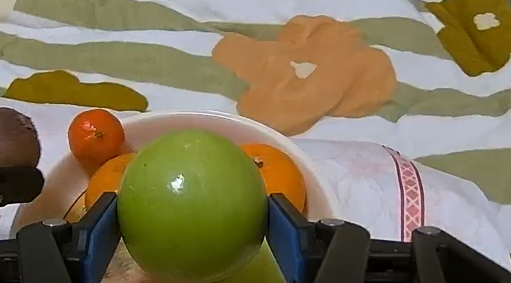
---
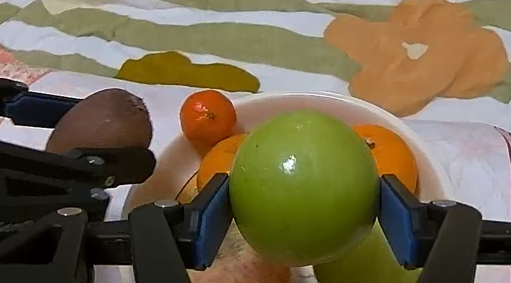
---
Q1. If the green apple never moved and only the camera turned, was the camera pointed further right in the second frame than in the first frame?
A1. No

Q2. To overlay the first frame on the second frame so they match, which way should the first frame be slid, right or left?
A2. Right

